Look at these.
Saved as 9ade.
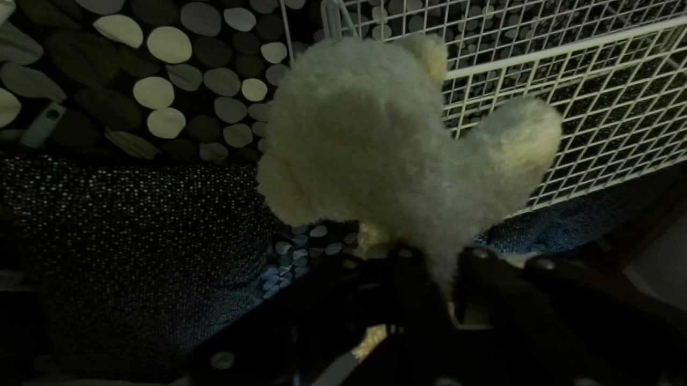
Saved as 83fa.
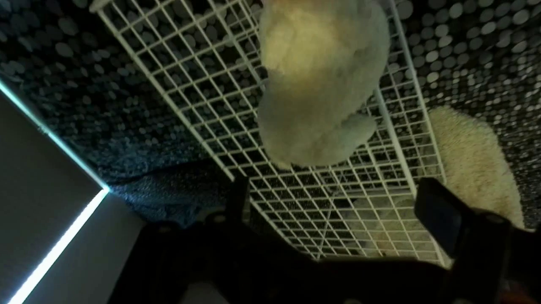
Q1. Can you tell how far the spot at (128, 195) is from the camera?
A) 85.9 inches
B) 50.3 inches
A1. B

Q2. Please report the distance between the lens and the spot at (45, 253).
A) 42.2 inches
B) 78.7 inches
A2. A

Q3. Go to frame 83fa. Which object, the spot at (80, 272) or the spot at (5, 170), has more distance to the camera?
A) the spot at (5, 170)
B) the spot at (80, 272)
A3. B

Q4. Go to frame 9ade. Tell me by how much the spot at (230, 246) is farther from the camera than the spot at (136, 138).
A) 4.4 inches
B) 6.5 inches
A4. A

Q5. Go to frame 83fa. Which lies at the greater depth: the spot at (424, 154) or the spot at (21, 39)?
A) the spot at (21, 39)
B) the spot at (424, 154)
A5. A

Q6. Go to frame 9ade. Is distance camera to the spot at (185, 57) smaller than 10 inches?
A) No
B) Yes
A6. A

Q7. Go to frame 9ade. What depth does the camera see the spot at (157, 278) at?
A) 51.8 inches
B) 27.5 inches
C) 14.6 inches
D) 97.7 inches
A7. B

